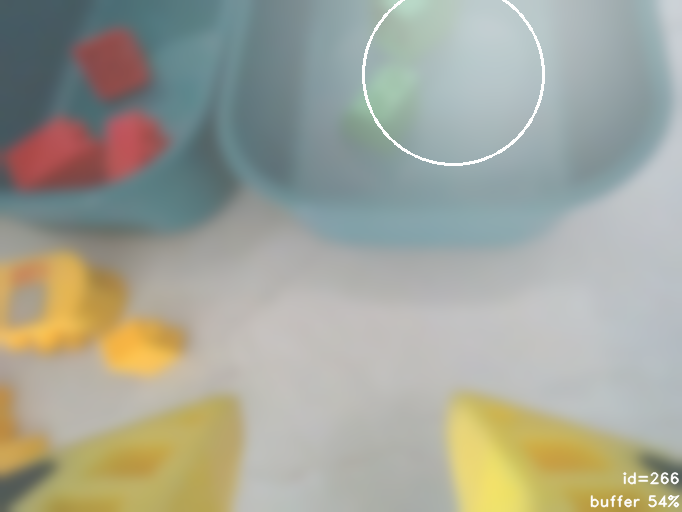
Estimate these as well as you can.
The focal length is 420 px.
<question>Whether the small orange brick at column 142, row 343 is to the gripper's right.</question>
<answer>Nope</answer>
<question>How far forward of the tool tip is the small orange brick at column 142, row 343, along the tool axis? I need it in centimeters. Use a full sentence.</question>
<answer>Depth-wise, along the approach, the small orange brick at column 142, row 343 lies in front of the fingers by 7.4 cm.</answer>
